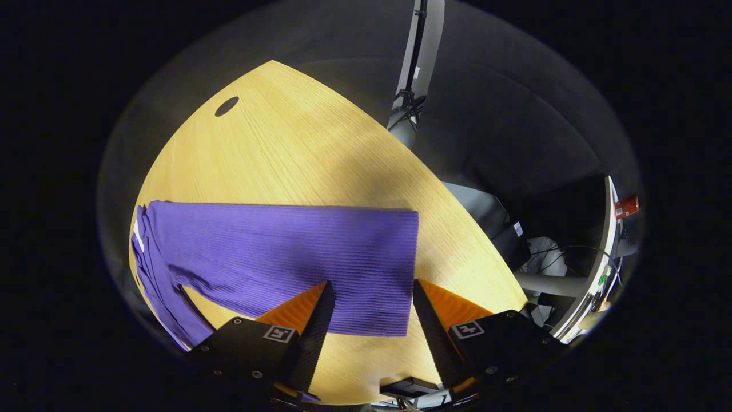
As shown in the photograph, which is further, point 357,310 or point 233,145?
point 233,145

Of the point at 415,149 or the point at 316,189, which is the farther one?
the point at 415,149

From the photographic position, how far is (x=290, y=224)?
15.4 centimetres

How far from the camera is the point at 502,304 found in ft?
0.444

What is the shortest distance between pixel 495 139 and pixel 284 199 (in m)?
0.704

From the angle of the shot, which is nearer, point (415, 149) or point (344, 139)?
point (344, 139)

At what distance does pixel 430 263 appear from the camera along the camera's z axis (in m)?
0.146

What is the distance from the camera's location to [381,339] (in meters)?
0.133

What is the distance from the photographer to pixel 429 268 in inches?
5.74

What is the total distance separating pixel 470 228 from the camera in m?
0.150

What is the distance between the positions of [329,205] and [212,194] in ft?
0.509

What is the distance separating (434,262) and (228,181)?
23.6 centimetres

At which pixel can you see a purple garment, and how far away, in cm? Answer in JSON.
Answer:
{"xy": [275, 252], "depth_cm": 15.0}

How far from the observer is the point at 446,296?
104mm

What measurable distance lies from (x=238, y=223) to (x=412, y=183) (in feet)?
0.581

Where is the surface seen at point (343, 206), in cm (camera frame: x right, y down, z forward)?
(-2.0, -0.5, 15.6)

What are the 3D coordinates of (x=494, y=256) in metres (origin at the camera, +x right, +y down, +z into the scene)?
(0.124, 0.051, 0.144)

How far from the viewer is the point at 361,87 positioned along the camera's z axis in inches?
19.31

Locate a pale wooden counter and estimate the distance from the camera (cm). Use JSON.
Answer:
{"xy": [320, 149], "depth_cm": 16.6}
